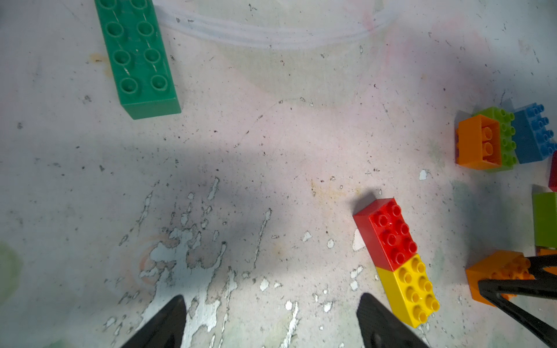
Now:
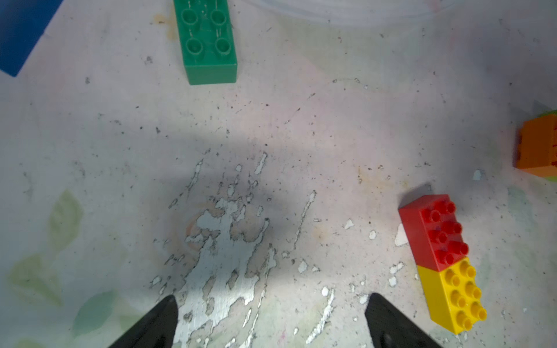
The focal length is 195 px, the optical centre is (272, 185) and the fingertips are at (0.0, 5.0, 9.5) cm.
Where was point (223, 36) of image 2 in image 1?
[158, 73]
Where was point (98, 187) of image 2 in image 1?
[38, 234]
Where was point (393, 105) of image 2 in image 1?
[339, 119]
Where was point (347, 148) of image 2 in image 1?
[299, 163]
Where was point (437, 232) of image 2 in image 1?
[386, 235]
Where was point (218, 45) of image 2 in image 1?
[153, 83]
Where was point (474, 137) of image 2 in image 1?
[417, 141]
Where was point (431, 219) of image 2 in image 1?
[380, 223]
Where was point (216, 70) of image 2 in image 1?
[156, 105]
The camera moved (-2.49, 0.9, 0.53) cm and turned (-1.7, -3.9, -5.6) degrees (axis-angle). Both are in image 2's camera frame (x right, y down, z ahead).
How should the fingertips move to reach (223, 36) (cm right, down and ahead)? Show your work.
In image 1: (158, 73)
Lens distortion: small
With the camera's turn undone = (158, 73) rotated by (1.7, 3.9, 5.6) degrees = (185, 59)
Disparity in x = 185 − 223 = -38 px
Pixels from centre = 185 − 272 = -87 px
Depth = (focal length × move right − pixels from centre × move ahead) ÷ disparity = (195 × (-2.49) − (-87) × 0.53) ÷ (-38) = (-485.55 − (-46.11)) ÷ (-38) = -439.44 ÷ (-38) = 11.6 cm
Right of the camera ≈ -2.9 cm
Down from the camera ≈ -8.3 cm
Offset = (right, down, depth) − fingertips = (-2.9, -8.3, 11.6) − (0.0, 5.0, 9.5) = (-2.9, -13.3, 2.1) cm
Between the fingers? no
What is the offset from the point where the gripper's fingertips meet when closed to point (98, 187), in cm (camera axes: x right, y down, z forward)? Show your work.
In image 1: (38, 234)
Lens distortion: small
With the camera's turn undone = (38, 234) rotated by (1.7, 3.9, 5.6) degrees = (66, 204)
Disparity in x = 66 − 98 = -32 px
Pixels from centre = 66 − 272 = -206 px
Depth = (focal length × move right − pixels from centre × move ahead) ÷ disparity = (195 × (-2.49) − (-206) × 0.53) ÷ (-32) = (-485.55 − (-109.18)) ÷ (-32) = -376.37 ÷ (-32) = 11.8 cm
Right of the camera = (x − centre x) × depth ÷ focal length = (98 − 272) × 11.8 ÷ 195 = -10.5 cm
Down from the camera = (y − centre y) × depth ÷ focal length = (187 − 185) × 11.8 ÷ 195 = 0.1 cm
Offset = (right, down, depth) − fingertips = (-10.5, 0.1, 11.8) − (0.0, 5.0, 9.5) = (-10.5, -4.9, 2.3) cm
Between the fingers? no
